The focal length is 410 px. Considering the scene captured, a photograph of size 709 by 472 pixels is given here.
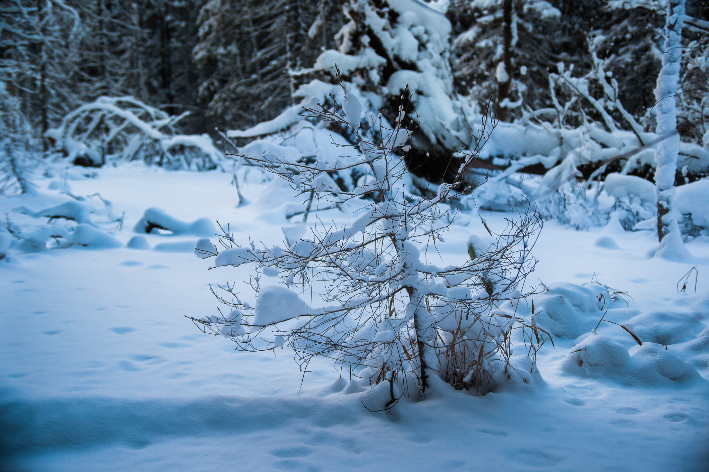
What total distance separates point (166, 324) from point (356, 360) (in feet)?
5.06

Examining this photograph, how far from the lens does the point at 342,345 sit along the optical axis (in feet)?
6.23

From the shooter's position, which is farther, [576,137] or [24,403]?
[576,137]

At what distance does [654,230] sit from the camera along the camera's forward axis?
5.50 metres

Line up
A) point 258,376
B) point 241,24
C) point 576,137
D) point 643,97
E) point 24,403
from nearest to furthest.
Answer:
point 24,403, point 258,376, point 576,137, point 643,97, point 241,24

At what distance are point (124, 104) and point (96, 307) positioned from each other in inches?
696

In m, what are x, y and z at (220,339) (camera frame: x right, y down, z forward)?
(-0.95, 0.73, 2.88)

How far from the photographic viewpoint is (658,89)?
4.14m

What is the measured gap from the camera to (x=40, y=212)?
5.09 m

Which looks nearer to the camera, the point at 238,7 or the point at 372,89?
the point at 372,89

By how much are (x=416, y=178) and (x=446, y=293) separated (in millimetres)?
6065

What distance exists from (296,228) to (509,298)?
1.55 metres

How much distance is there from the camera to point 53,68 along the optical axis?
1345 centimetres

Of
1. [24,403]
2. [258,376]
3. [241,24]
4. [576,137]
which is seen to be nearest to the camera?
[24,403]

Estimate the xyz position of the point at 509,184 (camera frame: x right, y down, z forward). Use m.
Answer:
(2.83, -0.94, 7.52)

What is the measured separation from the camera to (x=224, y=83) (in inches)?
773

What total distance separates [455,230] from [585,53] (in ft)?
47.2

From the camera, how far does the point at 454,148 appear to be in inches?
72.0

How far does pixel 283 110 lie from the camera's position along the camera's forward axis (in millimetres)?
18797

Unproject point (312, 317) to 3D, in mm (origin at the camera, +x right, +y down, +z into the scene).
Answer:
(-247, 482, 2430)

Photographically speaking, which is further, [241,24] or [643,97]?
[241,24]

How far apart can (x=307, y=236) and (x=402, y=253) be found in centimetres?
319

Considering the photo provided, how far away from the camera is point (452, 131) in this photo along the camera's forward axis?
24.1 feet
